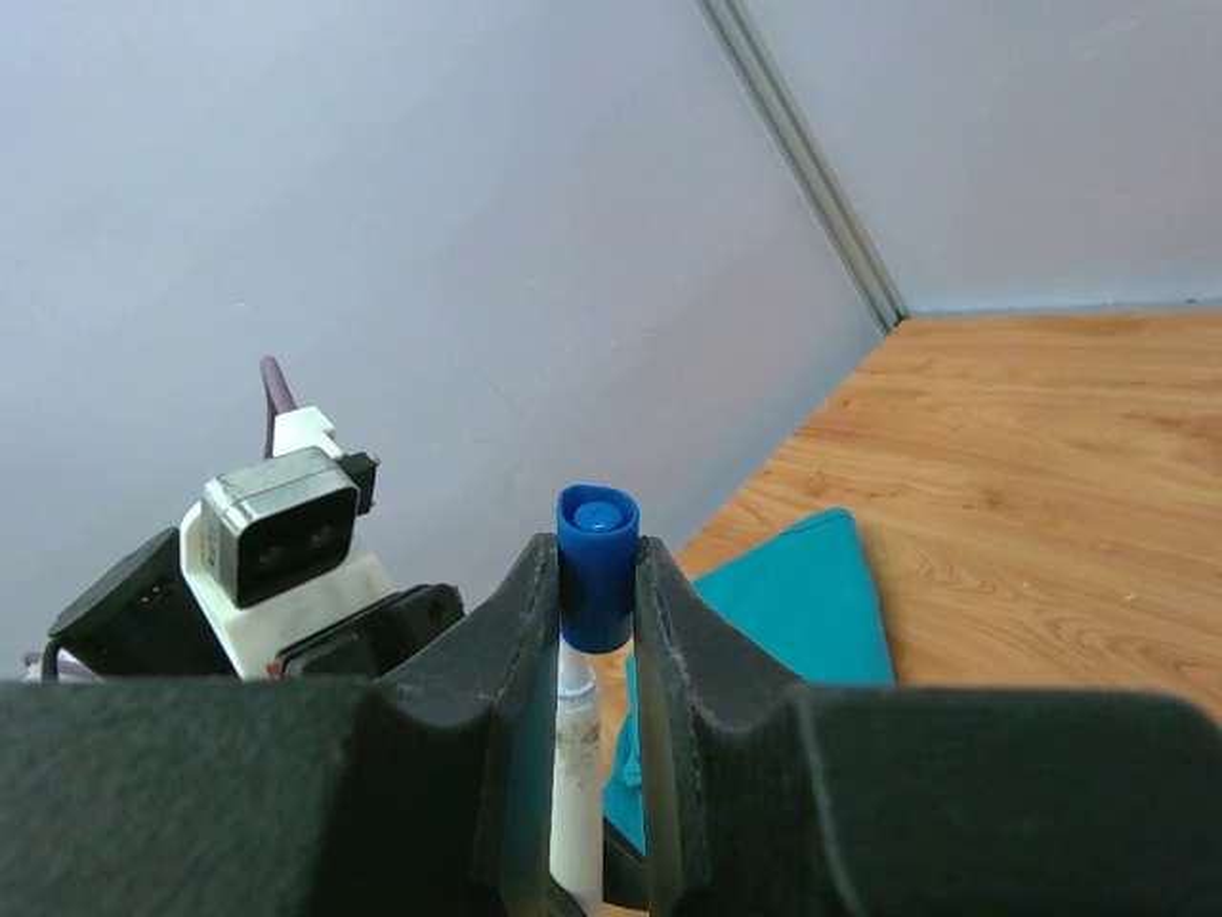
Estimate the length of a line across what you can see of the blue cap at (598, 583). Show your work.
Actual size ≈ 3.1 cm
Edges: (598, 486), (598, 652)
Size in pixels = 652 - 486 = 166 px
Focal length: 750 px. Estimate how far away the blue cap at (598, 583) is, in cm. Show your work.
Distance = focal length × actual size / size in pixels = 750 × 3.1 / 166 = 14.0 cm
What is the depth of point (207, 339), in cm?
66.0
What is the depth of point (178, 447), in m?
0.663
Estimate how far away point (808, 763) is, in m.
0.032
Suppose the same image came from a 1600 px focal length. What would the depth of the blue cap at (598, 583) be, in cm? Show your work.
Distance = focal length × actual size / size in pixels = 1600 × 3.1 / 166 = 29.9 cm
